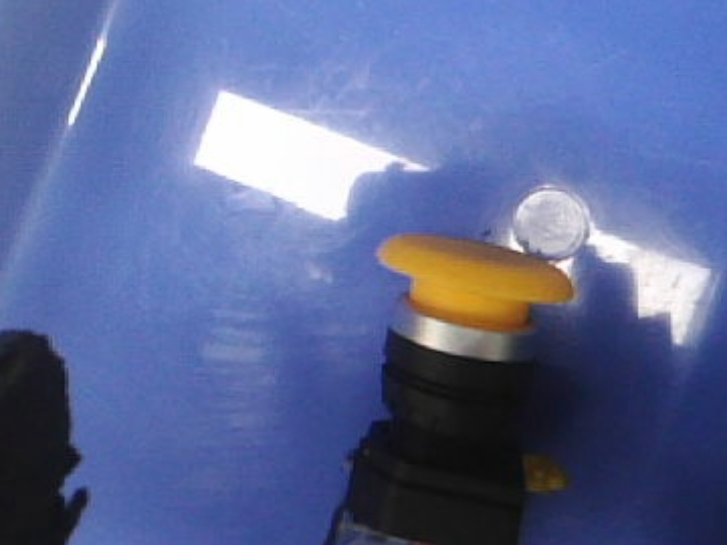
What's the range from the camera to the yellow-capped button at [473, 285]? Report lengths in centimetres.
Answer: Around 18.4cm
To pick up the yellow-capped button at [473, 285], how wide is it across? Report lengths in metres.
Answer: Around 0.017m
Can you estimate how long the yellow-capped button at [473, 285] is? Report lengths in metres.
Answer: Around 0.034m
